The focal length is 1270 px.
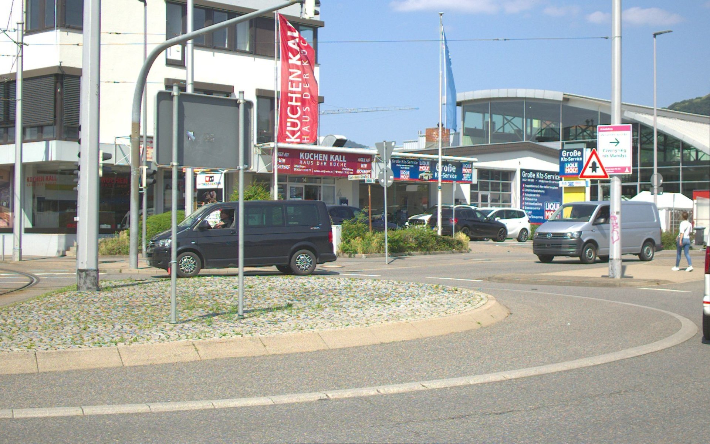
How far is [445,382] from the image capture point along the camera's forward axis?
1105 cm

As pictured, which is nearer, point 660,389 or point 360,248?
point 660,389

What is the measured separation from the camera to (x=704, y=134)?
260 ft

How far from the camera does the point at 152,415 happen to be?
369 inches

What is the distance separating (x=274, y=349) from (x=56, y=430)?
13.9 feet

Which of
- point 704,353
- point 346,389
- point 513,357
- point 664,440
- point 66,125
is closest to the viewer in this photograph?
point 664,440

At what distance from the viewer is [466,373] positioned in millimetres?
11442

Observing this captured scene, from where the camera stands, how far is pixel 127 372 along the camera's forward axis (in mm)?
11591

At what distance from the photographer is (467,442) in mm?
8483

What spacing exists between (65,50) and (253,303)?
1311 inches

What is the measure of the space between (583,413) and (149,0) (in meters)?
43.8

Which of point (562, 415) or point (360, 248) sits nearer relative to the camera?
point (562, 415)

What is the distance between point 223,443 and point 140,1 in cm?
4421

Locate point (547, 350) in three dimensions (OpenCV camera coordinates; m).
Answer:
(2.05, 1.39, 13.35)

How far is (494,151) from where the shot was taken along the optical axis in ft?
220

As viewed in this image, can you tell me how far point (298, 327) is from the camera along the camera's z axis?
14054 millimetres

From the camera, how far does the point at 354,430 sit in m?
8.89

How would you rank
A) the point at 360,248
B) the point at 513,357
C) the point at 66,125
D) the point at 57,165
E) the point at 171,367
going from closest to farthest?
the point at 171,367
the point at 513,357
the point at 360,248
the point at 57,165
the point at 66,125

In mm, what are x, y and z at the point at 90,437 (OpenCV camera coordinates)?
(-1724, 1436, 8320)

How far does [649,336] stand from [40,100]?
38502 millimetres

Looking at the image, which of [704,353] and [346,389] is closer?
[346,389]

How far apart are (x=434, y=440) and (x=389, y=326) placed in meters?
5.69

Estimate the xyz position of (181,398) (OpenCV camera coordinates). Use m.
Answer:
(-1.34, 1.41, 9.92)
